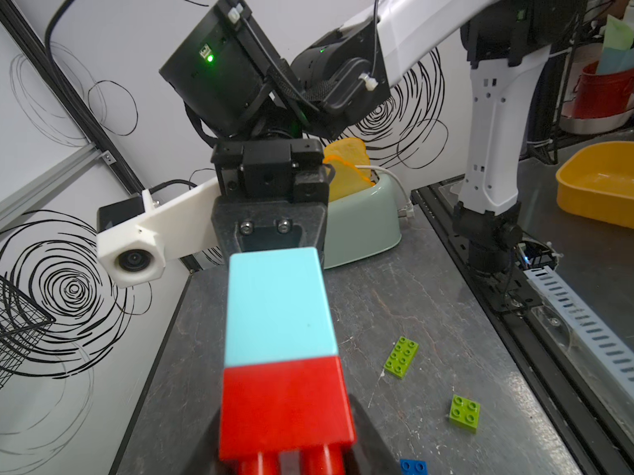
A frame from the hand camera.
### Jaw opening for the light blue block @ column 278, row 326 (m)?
About 0.031 metres.

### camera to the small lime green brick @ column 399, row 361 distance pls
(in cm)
About 45.8 centimetres.

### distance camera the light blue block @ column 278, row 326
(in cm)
About 8.1 centimetres.

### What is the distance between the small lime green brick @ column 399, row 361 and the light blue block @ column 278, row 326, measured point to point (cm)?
About 44.8 centimetres.

